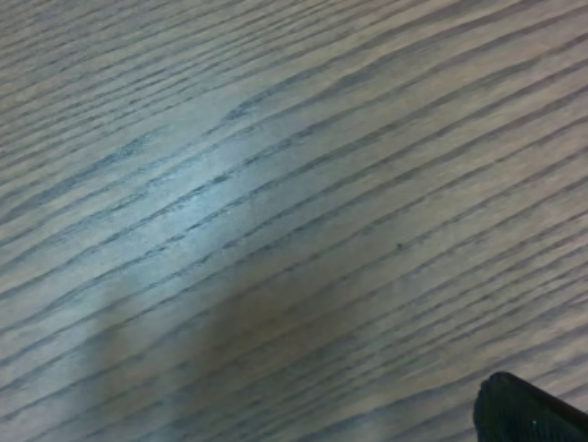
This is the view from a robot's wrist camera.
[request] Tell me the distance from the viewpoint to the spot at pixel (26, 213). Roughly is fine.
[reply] around 0.18 m
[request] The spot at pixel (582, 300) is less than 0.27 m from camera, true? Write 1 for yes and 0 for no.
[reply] 1
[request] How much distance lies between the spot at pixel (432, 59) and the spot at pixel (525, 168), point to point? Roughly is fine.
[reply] around 0.05 m
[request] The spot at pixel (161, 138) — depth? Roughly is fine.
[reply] around 0.18 m
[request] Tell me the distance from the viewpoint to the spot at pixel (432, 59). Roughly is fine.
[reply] around 0.20 m
